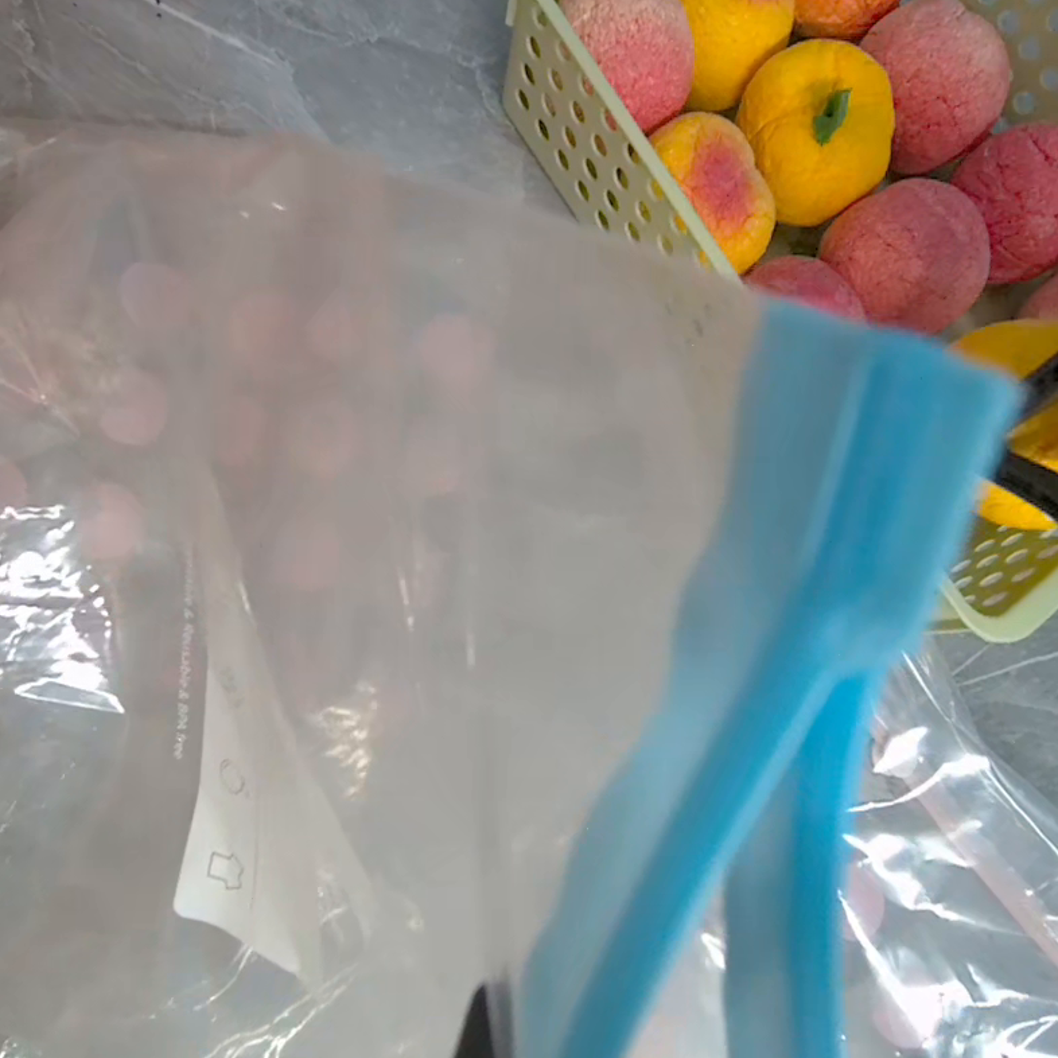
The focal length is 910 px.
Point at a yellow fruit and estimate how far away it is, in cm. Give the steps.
Location: (819, 102)
Endpoints: (790, 48), (854, 200)
Span in the image = sqrt((854 - 790)**2 + (200 - 48)**2) = 165 px
Physical span ~ 6.4 cm
Distance = focal length * physical span / span in the image = 910 * 6.4 / 165 = 35.3 cm
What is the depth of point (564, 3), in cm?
35.3
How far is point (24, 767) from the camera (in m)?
0.315
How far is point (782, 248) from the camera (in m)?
0.400
